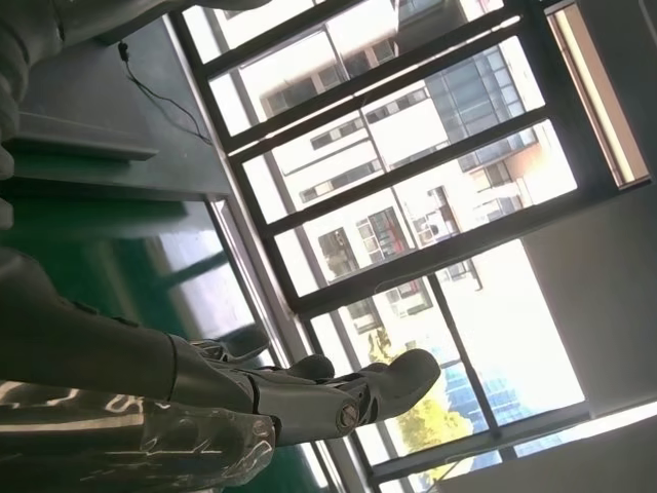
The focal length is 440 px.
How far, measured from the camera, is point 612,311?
98.71 inches

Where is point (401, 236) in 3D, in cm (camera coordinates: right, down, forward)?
(44.1, -5.8, 268.8)

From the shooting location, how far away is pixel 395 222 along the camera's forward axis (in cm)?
268.7

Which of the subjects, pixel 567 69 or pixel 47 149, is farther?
pixel 567 69

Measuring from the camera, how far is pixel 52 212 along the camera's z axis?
1.372 ft

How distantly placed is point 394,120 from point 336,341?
4.707 feet

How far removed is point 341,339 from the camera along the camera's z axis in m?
2.894

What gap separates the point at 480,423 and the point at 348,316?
42.05 inches

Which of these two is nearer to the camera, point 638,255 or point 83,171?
point 83,171

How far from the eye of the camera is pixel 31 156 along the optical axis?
1.235 feet

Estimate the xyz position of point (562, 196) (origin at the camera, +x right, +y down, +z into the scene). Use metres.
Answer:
(1.289, -0.274, 2.470)

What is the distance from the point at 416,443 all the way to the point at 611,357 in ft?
4.179

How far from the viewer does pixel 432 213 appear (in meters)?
2.637

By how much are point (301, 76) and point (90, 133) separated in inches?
96.74

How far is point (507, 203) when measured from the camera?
99.93 inches

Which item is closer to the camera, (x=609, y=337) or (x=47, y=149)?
(x=47, y=149)

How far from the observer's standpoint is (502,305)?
2.670m

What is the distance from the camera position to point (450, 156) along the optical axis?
2.574 m

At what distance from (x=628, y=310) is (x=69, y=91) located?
9.392 ft

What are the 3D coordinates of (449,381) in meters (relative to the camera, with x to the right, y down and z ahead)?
(0.761, 0.855, 2.798)

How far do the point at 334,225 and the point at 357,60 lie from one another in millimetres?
995
